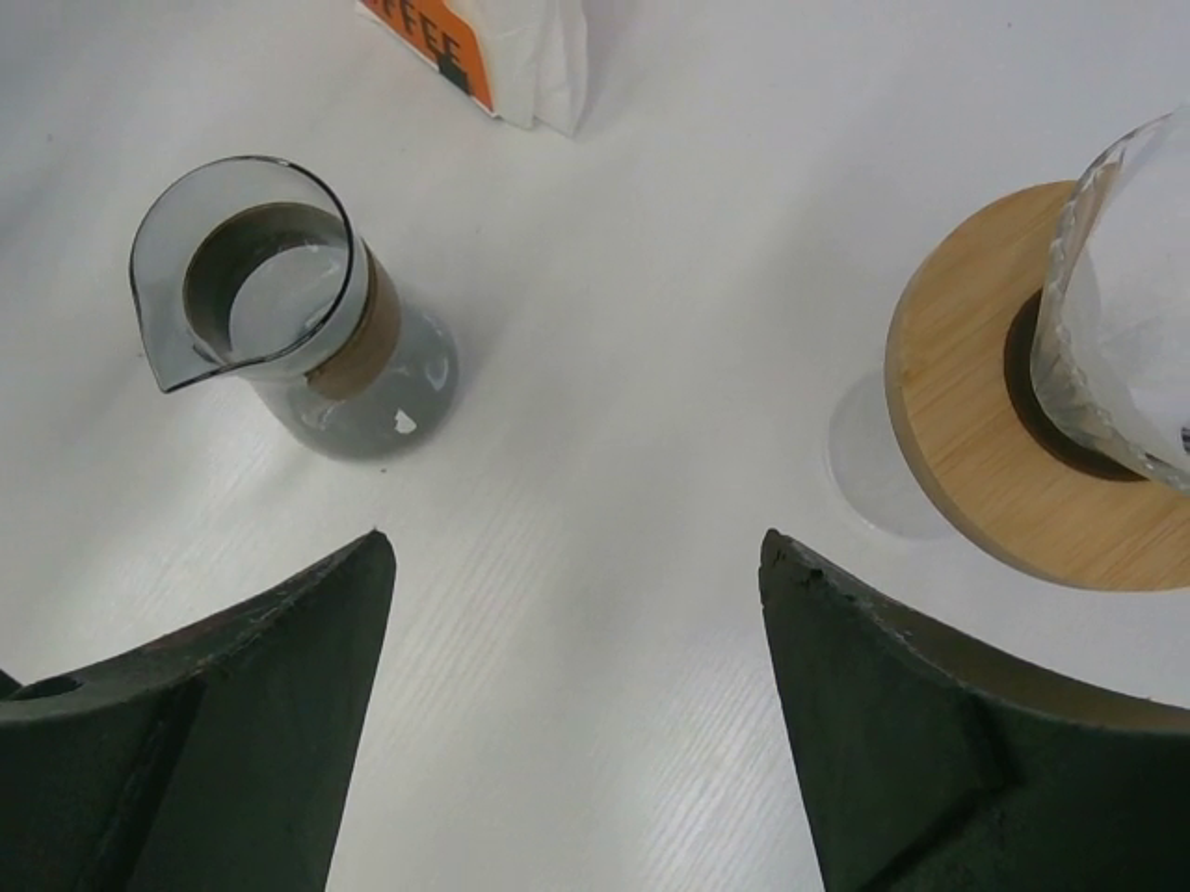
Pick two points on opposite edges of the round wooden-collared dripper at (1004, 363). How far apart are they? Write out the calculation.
True size: about 10.6 cm
Edge pixels: (955, 230), (1087, 588)
Size in the image = sqrt((1087 - 955)^2 + (588 - 230)^2) = 382 px
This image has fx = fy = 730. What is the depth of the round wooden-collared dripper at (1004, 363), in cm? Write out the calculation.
Depth = focal length * true size / size in the image = 730 * 10.6 / 382 = 20.3 cm
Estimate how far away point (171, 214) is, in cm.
23.0
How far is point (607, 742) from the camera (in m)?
0.324
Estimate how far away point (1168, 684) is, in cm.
32.4
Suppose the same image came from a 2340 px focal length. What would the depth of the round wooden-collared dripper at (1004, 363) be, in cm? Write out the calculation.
Depth = focal length * true size / size in the image = 2340 * 10.6 / 382 = 64.9 cm
